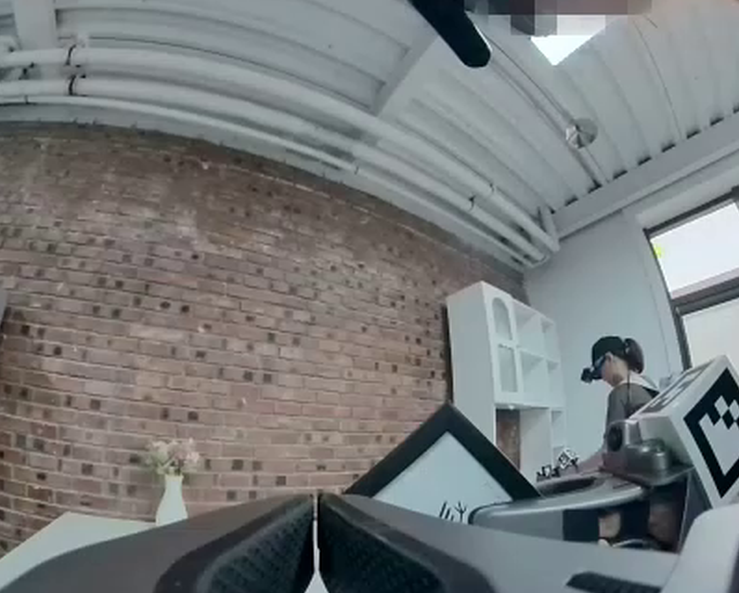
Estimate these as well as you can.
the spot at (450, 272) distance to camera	219 cm
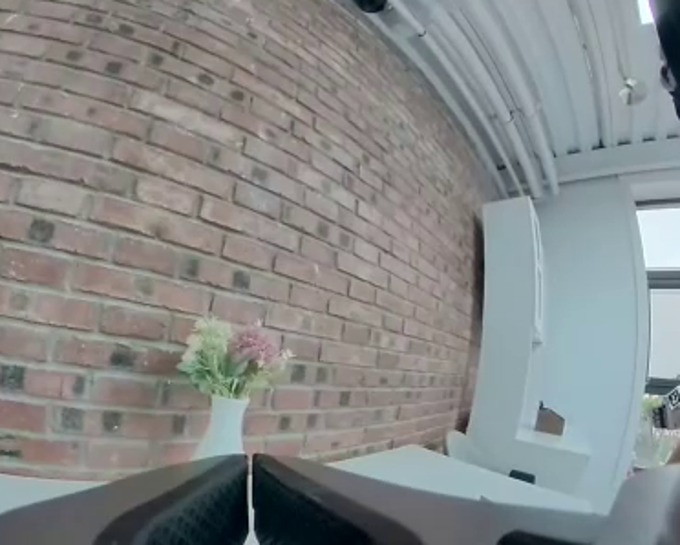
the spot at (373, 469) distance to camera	71 cm
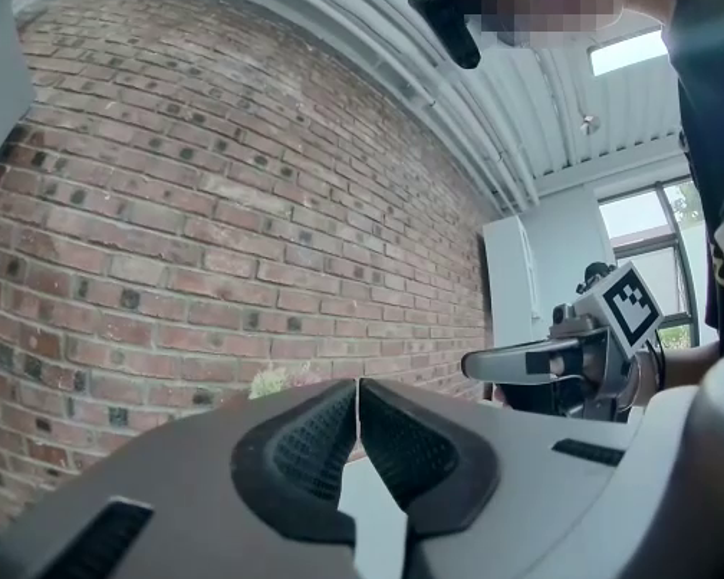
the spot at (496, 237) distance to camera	149 cm
